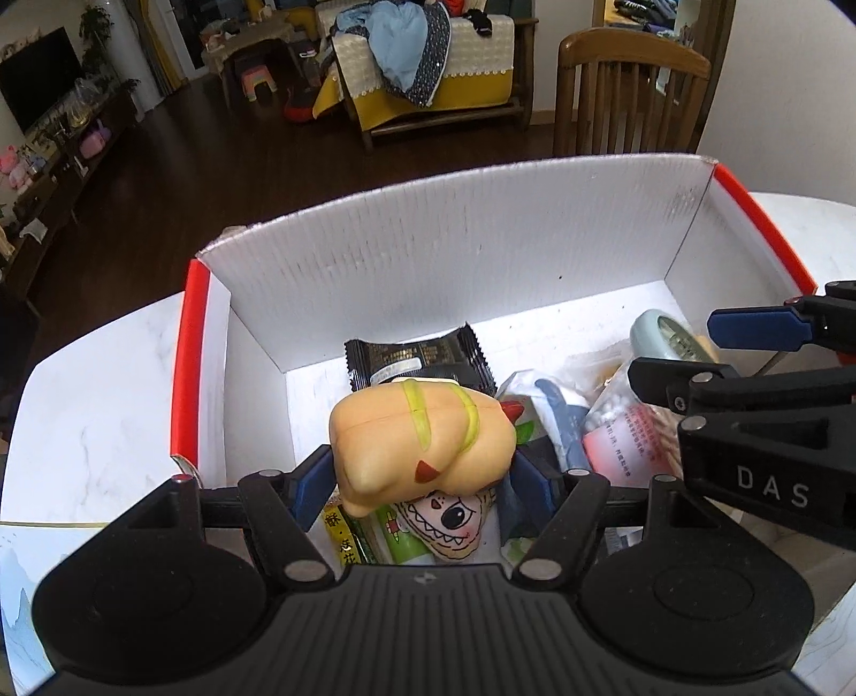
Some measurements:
Edge to edge, how wide is the tan squishy animal toy at (411, 438)?
A: 2.3 inches B: 1.6 inches

B

